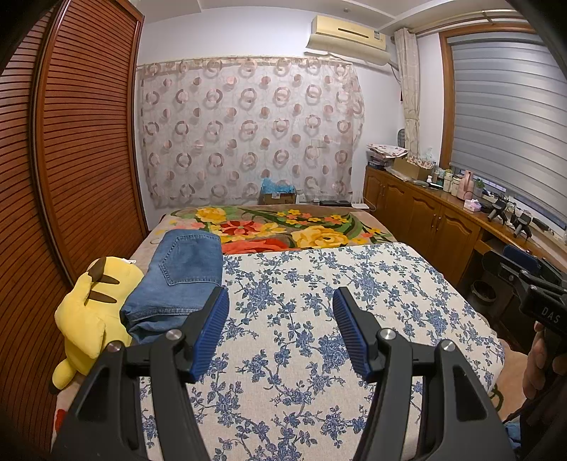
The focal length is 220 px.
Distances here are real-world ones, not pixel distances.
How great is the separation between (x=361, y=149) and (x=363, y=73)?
2.920 feet

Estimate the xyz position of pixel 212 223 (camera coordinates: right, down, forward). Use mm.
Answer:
(-423, -79, 1289)

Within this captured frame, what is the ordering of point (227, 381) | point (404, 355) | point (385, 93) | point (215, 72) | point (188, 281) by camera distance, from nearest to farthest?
point (404, 355), point (227, 381), point (188, 281), point (215, 72), point (385, 93)

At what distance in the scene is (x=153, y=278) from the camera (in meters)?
0.35

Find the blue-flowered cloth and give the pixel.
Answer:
(319, 319)

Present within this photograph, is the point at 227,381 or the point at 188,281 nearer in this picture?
the point at 227,381

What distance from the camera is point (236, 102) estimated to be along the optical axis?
173.2 centimetres

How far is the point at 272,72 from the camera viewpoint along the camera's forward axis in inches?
64.60

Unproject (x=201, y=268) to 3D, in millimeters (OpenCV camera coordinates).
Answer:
(-150, 60, 384)

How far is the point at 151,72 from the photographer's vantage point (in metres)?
1.38

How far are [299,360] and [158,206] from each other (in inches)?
89.02

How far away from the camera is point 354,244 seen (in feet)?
3.68

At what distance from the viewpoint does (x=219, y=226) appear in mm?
1266

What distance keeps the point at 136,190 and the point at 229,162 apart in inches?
43.11

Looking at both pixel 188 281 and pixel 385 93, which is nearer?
pixel 188 281

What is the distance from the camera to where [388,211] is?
1.93 m

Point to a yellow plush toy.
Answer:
(92,312)

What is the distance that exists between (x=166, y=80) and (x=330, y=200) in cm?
212.5

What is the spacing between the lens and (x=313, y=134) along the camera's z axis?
6.511 ft
